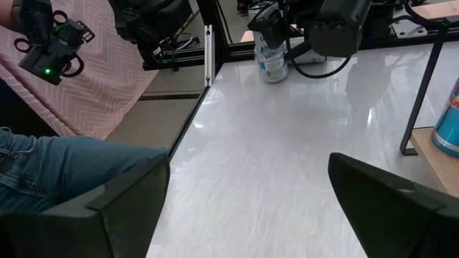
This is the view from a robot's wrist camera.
One statement says the can near (445,135) is right of the image centre; another says it is left. Which should be rejected, the second or the first? the second
Does the left half of the photo contain more or less of the can near (445,135) than the right half? less
